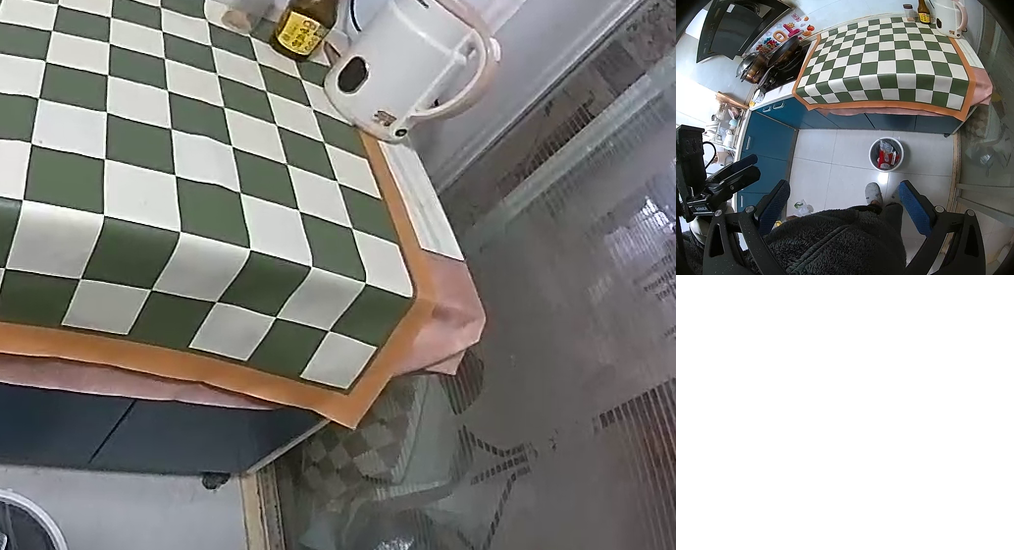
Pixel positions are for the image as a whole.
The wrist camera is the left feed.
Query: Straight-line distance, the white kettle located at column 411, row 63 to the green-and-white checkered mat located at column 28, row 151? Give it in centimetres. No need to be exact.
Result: Estimated: 53 centimeters.
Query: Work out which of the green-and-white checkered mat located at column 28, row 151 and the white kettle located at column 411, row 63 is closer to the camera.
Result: The green-and-white checkered mat is closest.
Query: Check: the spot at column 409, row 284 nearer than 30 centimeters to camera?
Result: Nope.
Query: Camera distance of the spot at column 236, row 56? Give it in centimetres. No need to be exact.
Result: Its depth is about 84 centimeters.
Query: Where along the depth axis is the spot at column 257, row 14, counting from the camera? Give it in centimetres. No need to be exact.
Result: I'd estimate 89 centimeters.
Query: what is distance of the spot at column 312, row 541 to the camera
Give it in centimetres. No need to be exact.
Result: That's 118 centimeters.
